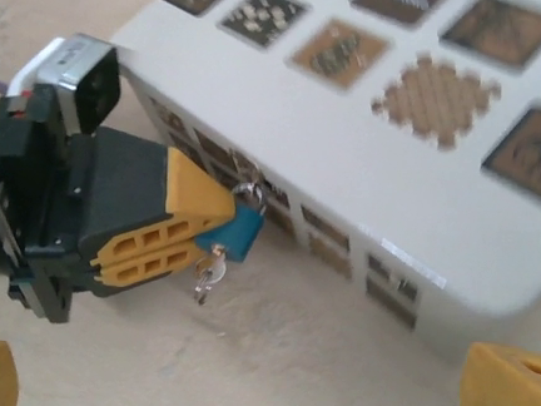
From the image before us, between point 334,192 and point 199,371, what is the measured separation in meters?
0.124

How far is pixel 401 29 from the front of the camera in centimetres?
23.5

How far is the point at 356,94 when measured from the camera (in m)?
0.220

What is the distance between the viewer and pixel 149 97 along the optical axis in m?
0.267

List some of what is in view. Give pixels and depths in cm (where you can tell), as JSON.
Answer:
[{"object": "small blue padlock", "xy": [243, 226], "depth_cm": 22.3}, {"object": "white box", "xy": [415, 218], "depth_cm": 18.7}, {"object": "silver key", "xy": [209, 268]}]

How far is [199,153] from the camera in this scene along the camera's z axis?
0.284 metres

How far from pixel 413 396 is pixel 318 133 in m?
0.129

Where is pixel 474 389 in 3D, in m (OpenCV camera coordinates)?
(0.037, 0.034, 0.094)

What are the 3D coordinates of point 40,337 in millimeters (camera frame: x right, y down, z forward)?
(-133, 78, 278)

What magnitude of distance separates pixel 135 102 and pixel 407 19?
8.21 inches

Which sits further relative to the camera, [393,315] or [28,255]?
[393,315]

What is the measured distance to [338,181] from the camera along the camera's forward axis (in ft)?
0.657

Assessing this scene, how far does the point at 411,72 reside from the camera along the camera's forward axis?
0.724ft

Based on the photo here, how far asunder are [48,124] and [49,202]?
0.104 ft

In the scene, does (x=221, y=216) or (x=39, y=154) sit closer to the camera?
(x=39, y=154)

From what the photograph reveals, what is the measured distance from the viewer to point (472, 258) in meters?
0.175

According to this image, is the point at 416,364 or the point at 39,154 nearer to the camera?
the point at 39,154

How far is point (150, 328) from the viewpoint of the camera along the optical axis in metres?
0.271
